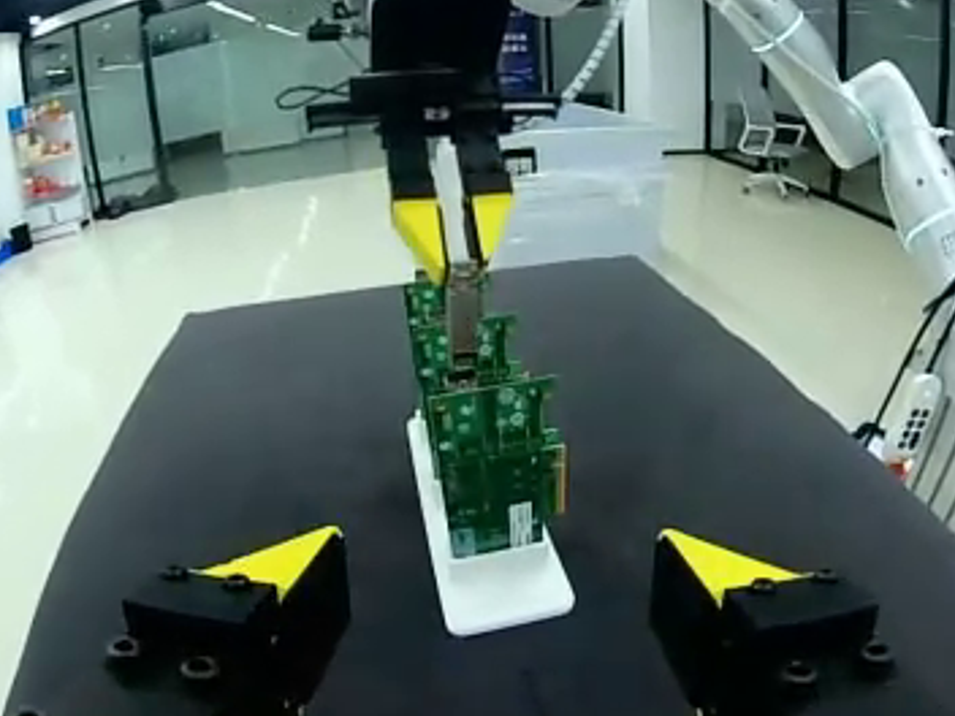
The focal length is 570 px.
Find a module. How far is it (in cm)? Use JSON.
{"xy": [495, 446], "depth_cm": 29.0}
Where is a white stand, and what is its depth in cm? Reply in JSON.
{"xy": [519, 587], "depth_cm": 33.0}
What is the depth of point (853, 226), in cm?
392.3
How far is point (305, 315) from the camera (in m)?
0.735
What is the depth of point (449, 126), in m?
0.288
